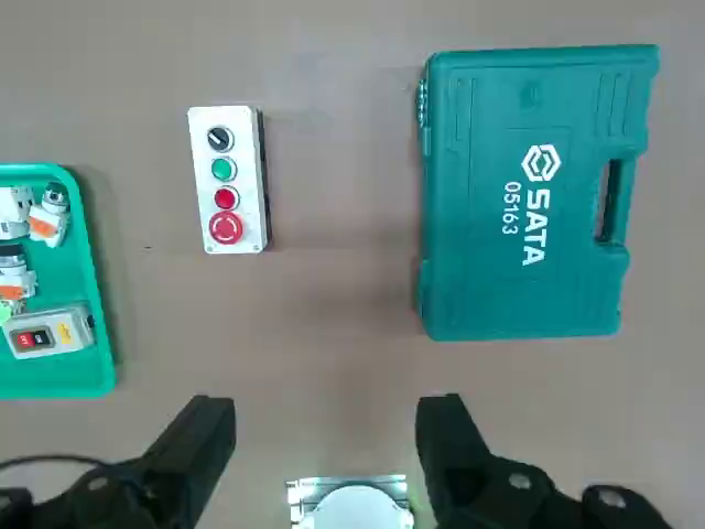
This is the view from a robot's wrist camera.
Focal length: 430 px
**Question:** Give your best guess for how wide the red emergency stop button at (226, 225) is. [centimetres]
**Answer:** About 3.8cm.

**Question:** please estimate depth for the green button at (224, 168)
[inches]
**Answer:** About 18.9in.

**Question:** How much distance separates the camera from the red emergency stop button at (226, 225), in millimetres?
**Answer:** About 497mm.

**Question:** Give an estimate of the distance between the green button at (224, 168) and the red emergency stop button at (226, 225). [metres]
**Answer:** About 0.065m.

